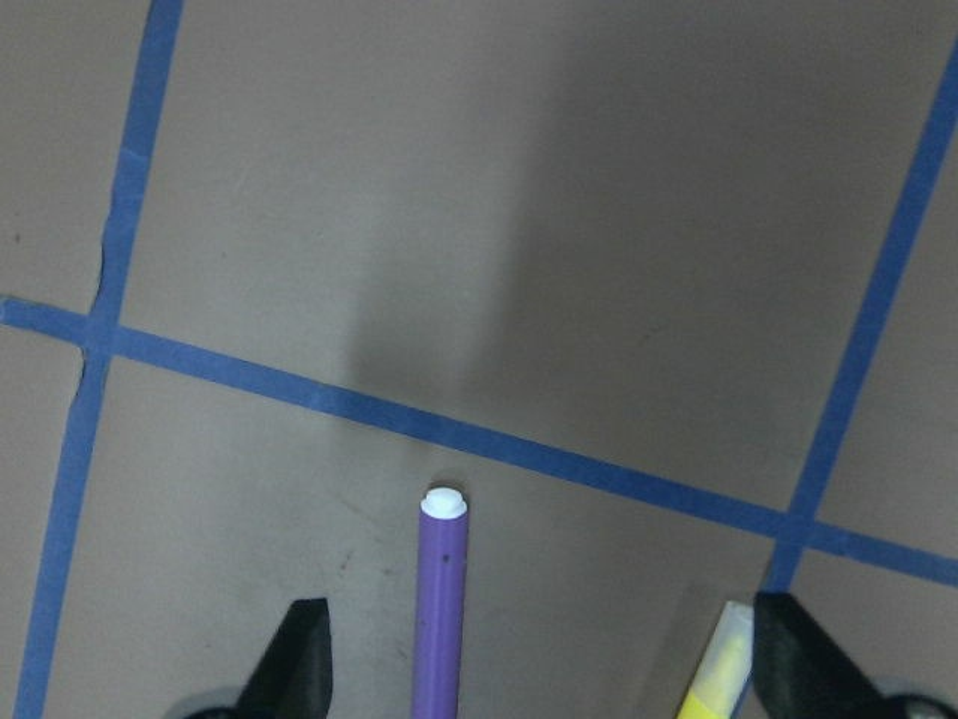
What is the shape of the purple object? The purple object is long, thin and straight, like a rod.
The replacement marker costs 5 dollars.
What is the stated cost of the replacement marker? 5 dollars
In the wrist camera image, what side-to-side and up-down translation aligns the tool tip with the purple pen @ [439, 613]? left: 28 millimeters / down: 34 millimeters
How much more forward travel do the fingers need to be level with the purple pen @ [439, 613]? 68 millimeters
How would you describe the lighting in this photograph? The lighting is rather dim, with soft shadows falling across the surface.
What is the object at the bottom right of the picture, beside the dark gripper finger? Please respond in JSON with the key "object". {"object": "yellow and white stick-like item"}
